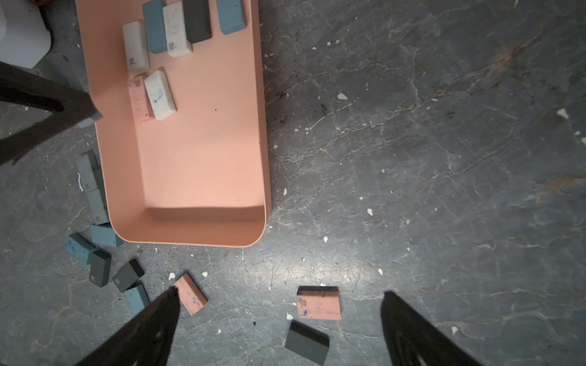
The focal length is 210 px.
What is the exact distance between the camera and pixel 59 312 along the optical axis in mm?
342

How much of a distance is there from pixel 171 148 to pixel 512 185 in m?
0.337

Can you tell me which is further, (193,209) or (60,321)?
(60,321)

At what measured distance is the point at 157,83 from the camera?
9.12 inches

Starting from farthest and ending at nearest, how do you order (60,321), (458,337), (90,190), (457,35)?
(60,321) → (90,190) → (458,337) → (457,35)

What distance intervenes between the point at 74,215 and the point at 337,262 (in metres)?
0.379

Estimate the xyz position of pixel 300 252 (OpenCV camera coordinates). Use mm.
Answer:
(19, 70, 223)

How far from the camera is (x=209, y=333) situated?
0.267 metres

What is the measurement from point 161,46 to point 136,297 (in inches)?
11.76

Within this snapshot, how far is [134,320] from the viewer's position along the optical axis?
74 millimetres

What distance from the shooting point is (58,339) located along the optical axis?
0.351m

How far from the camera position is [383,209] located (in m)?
0.198

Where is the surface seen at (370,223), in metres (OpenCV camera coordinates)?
(0.086, 0.037, 0.202)

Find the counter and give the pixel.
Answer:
(444, 159)

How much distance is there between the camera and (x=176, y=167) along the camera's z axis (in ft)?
0.814

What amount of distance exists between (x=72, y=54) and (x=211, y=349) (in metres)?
0.409

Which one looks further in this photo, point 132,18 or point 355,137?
point 132,18

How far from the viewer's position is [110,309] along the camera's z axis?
0.309 meters
